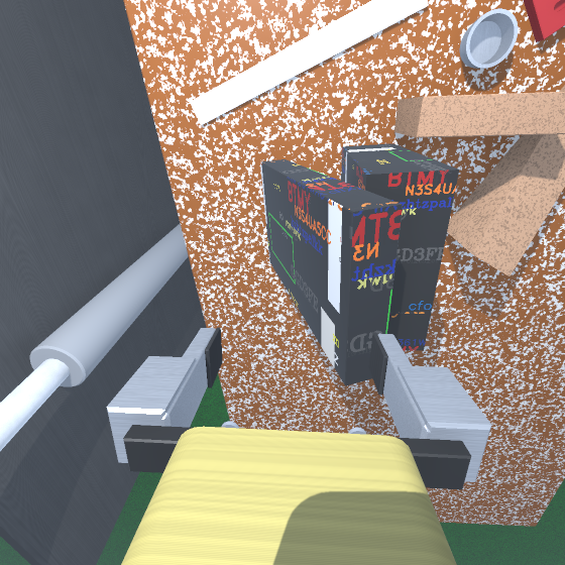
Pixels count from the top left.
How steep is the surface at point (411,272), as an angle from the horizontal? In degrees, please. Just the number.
0

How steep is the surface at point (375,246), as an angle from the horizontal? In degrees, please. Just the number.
20

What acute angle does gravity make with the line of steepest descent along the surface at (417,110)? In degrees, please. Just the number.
1

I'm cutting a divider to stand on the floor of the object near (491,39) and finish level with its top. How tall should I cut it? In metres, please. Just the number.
0.016

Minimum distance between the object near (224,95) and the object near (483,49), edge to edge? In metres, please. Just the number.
0.040

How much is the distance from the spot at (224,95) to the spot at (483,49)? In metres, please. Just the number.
0.243

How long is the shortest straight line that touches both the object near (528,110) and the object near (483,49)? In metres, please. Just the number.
0.021

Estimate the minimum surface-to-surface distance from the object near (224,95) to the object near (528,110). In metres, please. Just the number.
0.059

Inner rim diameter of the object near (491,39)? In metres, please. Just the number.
0.035

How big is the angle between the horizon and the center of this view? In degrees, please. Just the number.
61

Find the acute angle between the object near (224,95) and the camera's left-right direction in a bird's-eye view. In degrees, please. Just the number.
24

